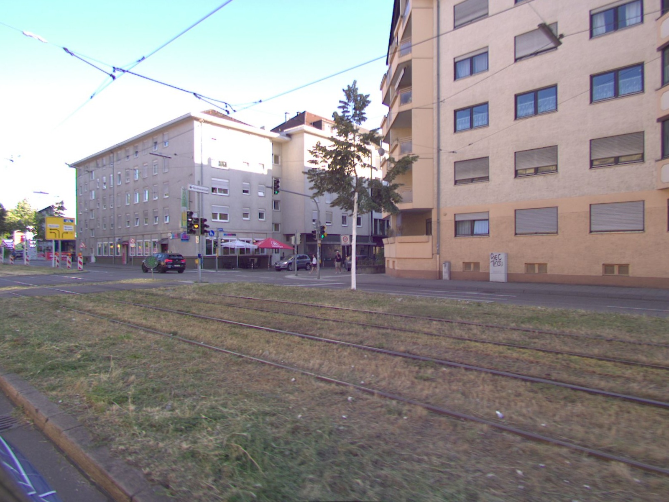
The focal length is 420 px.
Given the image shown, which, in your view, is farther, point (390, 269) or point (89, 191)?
point (89, 191)

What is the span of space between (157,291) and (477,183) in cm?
1601

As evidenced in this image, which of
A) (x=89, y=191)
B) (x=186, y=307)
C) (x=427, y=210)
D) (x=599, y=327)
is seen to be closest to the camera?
(x=599, y=327)

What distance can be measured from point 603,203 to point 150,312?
18.0 m

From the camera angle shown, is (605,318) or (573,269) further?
(573,269)

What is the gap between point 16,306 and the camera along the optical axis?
10877 mm

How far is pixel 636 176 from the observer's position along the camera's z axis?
16.8 metres

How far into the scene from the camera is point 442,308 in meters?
9.62

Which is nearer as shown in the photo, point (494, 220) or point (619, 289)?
point (619, 289)

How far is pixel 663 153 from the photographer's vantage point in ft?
52.6

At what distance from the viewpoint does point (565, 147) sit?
1862cm

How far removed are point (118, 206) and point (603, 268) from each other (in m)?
54.0

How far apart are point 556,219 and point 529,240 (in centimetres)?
151

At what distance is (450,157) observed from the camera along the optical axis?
2258 cm

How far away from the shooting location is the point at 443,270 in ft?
74.5

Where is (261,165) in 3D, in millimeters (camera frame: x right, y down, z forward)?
(-8297, -9510, 47881)

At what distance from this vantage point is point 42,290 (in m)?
15.5

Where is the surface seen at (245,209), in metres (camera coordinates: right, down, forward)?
(-9.75, -4.46, 46.20)

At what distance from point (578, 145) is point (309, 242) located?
36.7 meters

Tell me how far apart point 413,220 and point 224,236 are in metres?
23.8

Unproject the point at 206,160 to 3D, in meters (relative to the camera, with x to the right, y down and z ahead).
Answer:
(-12.91, -8.92, 42.61)

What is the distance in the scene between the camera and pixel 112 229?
5570 centimetres

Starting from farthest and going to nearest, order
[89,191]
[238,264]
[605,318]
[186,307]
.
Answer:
[89,191], [238,264], [186,307], [605,318]
